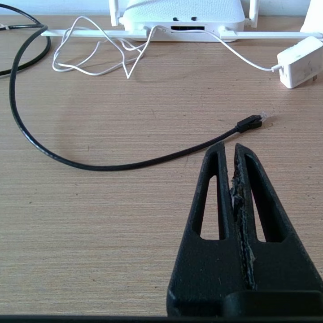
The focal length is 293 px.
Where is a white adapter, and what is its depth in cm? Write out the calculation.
Pixel: (300, 62)
Edge pixels: (279, 74), (322, 50)
Size in pixels = √((322 − 279)² + (74 − 50)²) = 49 px
Actual size ≈ 6.6 cm
Distance from the camera = focal length × actual size ÷ size in pixels = 293 × 6.6 ÷ 49 = 39.5 cm
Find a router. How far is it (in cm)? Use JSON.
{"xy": [184, 19], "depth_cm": 50.0}
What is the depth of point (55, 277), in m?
0.25
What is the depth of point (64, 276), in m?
0.25
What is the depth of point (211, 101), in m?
0.41
